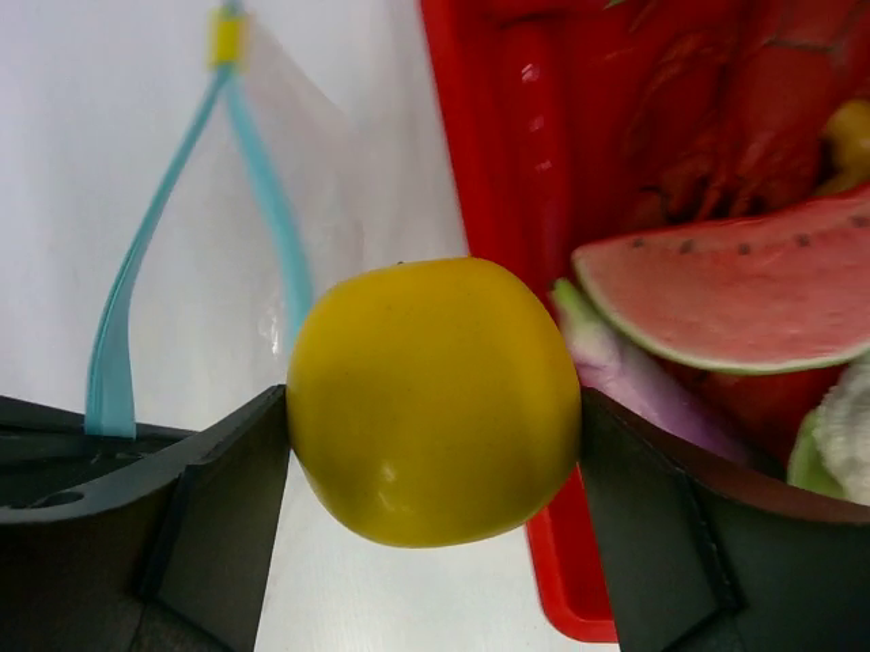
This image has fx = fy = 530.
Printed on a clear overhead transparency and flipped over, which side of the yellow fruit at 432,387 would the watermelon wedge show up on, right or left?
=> left
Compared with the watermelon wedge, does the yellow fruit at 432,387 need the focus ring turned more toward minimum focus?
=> yes
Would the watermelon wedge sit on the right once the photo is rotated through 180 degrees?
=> no
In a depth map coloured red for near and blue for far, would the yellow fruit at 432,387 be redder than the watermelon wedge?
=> yes
